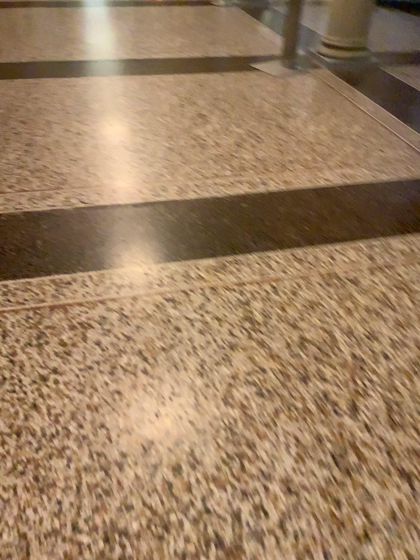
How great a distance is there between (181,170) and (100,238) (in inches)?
32.0

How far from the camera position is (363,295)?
1882 millimetres

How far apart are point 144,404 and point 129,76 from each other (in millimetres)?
3660

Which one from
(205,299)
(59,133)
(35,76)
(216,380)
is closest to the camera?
(216,380)

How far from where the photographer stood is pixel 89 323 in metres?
1.70

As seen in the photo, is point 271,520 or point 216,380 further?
point 216,380

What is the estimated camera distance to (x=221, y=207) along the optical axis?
239 cm

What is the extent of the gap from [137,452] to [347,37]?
4345 millimetres

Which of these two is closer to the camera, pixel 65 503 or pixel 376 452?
pixel 65 503

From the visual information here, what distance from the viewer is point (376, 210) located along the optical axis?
8.05 ft

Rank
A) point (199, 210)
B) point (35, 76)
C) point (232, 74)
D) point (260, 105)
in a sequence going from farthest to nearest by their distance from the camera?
point (232, 74) > point (35, 76) > point (260, 105) > point (199, 210)

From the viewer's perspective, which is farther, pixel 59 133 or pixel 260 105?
pixel 260 105

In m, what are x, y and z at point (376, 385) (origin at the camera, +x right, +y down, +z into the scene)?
(0.55, 0.36, 1.52)

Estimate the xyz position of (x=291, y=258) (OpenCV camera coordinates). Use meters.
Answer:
(0.36, -0.07, 2.08)

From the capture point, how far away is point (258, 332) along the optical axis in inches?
66.7

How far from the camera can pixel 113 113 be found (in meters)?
3.44

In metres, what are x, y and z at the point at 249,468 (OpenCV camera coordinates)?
(0.11, 0.53, 1.28)

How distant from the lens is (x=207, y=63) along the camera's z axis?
4.62 meters

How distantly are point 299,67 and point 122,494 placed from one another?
4.31 meters

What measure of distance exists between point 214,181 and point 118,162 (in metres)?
0.61

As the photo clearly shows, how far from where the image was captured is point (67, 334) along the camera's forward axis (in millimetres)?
1646

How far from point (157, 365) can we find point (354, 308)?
0.80 meters

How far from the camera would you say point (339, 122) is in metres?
3.50
